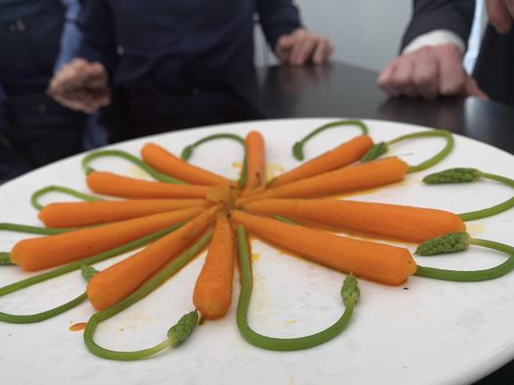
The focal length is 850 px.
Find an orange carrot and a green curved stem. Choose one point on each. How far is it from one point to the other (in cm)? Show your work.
Orange carrot: at (366, 217), depth ≈ 35.7 cm
Green curved stem: at (53, 275), depth ≈ 35.7 cm
Difference in the image plane ≈ 13.3 cm
Depth difference = 35.7 - 35.7 = 0.0 cm
Straight-line distance = √(difference in the image plane² + depth difference²) = √(13.3² + 0.0²) = 13.3 cm
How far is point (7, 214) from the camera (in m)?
0.403
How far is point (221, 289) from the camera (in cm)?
32.6
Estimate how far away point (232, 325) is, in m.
0.321
